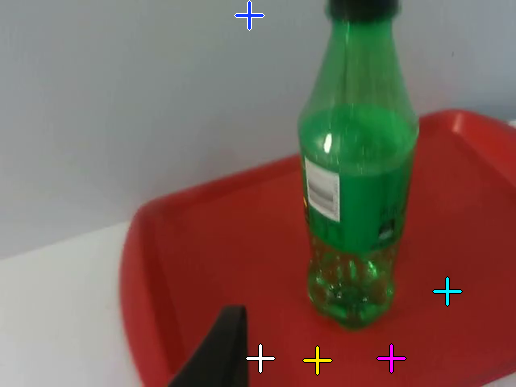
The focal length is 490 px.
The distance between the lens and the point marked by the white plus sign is 35.6 cm.
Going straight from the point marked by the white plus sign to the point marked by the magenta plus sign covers 9.2 cm.
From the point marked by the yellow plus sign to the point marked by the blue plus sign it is 25.4 cm.
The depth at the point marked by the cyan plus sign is 38.0 cm.
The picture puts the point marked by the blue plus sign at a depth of 36.4 cm.
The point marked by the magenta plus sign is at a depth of 34.7 cm.
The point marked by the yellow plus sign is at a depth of 35.1 cm.
